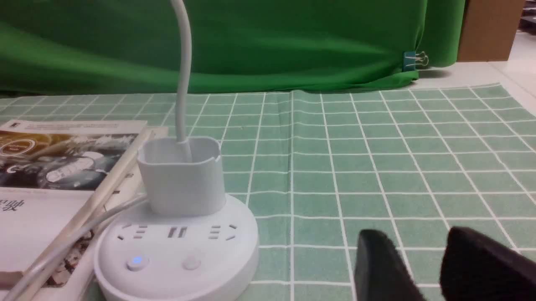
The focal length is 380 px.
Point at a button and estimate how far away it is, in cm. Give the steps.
Location: (138, 261)
Edges: (127, 266), (148, 259)
Apparent span = √((148 - 127)² + (266 - 259)²) = 22 px
Actual span ≈ 1.6 cm
Distance from the camera = focal length × actual span / apparent span = 380 × 1.6 / 22 = 27.6 cm
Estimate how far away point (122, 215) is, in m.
0.344
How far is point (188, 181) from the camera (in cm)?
32.0
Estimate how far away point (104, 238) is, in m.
0.322
